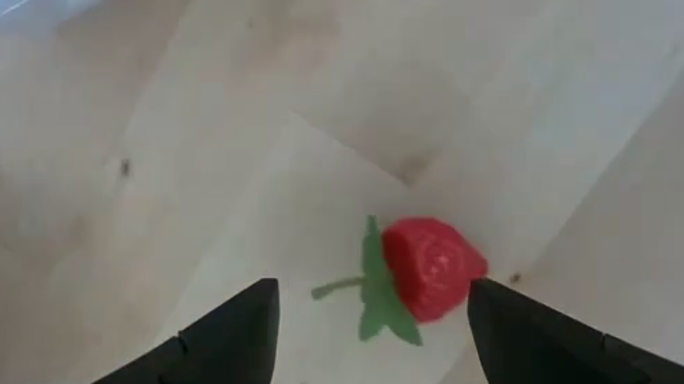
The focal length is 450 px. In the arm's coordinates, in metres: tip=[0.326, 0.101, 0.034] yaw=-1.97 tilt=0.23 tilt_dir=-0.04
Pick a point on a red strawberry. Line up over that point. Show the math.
Red strawberry: pixel (434, 264)
Going straight down, the gripper lands at: (377, 265)
Offset right in the image ≈ 0.016 m
Offset up in the image ≈ 0.004 m
Image right, in the arm's axes = (cos(yaw), sin(yaw)) = (cos(-1.97), sin(-1.97)) = (-0.389, -0.921)
Image up, in the arm's axes = (-sin(yaw), cos(yaw)) = (0.921, -0.389)
Move = offset right · image right + offset up · image up = 0.016 · (-0.389, -0.921) + 0.004 · (0.921, -0.389) = (-0.003, -0.016) m
New position = tip + move = (0.326, 0.101) + (-0.003, -0.016) = (0.323, 0.085) m
Length of the move = √((-0.003)² + (-0.016)²) = 0.016 m
Already lined up (within 0.02 m)? 0.016 < 0.02, so yes
